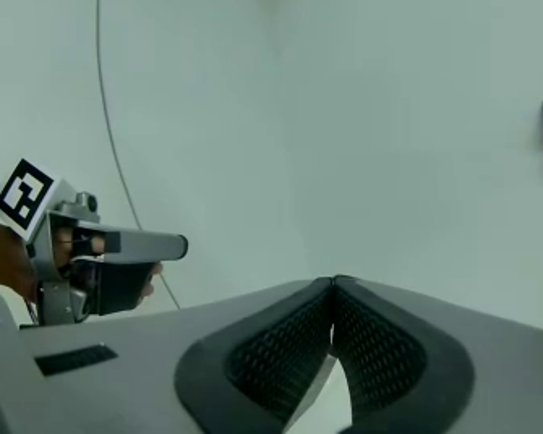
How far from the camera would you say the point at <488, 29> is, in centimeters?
37.4 cm

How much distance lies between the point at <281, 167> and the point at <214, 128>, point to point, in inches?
14.2 in

